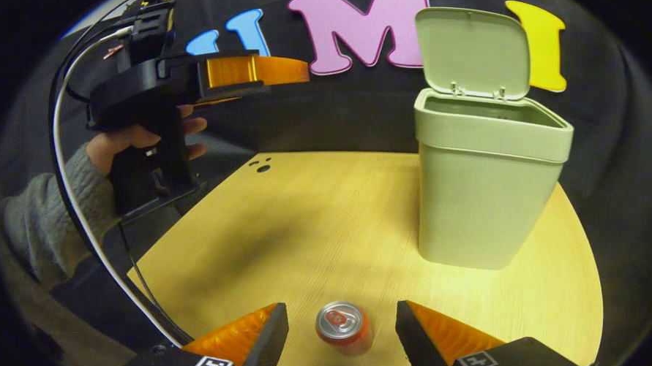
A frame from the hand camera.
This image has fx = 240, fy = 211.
**Question:** Give the 3D distance separating the orange pop can near (344, 326) and the pale green garbage bin near (486, 191). Answer in cm.
**Answer:** Around 23.4 centimetres

**Question:** Please report the distance between the lens and pixel (405, 277). Answer in cm.
**Answer:** Around 33.0 centimetres

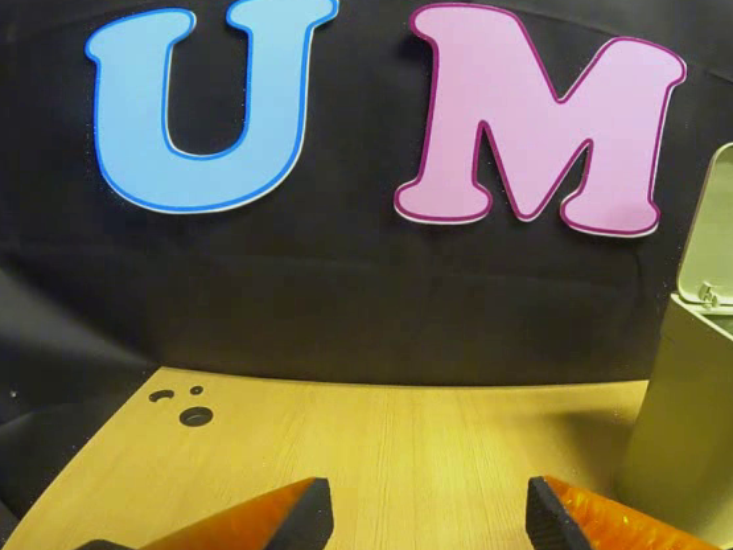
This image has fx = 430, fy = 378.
**Question:** Give the 3D distance separating the garbage bin near (723, 432) and the desk near (421, 472). Answer in cm.
**Answer:** Around 33.7 centimetres

**Question:** Please report the distance between the lens and pixel (132, 292). Answer in cm.
**Answer:** Around 55.7 centimetres

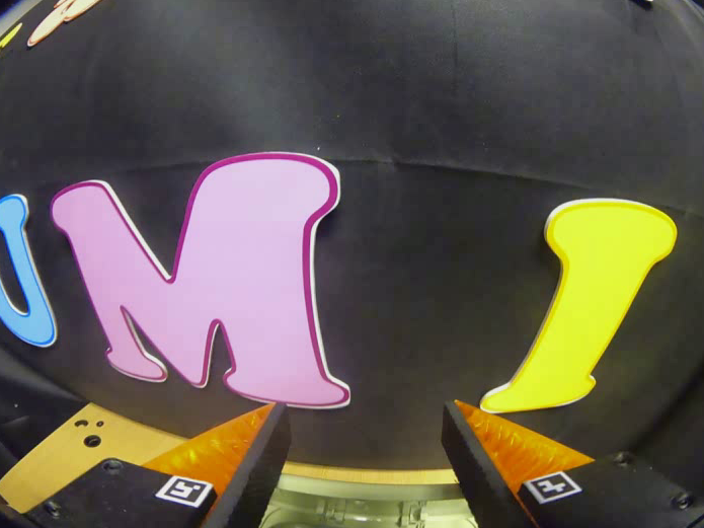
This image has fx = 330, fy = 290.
**Question:** Give the 3D distance separating pixel (205, 180) and pixel (457, 242). Answer in cm.
**Answer:** Around 20.7 centimetres

**Question:** Please report the distance between the lens and pixel (230, 342). Answer in cm.
**Answer:** Around 30.3 centimetres

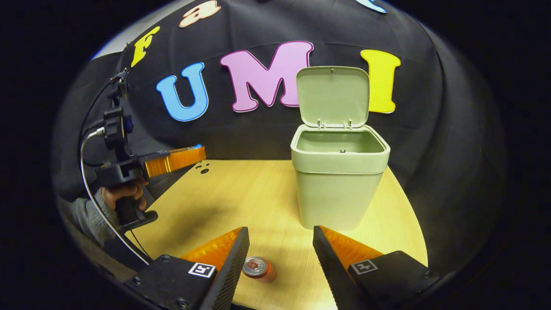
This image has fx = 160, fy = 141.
**Question:** Give the 3D distance separating the upright pop can near (257, 268) and the wooden table near (392, 212). Answer in cm.
**Answer:** Around 43.1 centimetres

**Question:** Please report the distance between the lens and the upright pop can near (257, 268). Answer in cm.
**Answer:** Around 20.2 centimetres

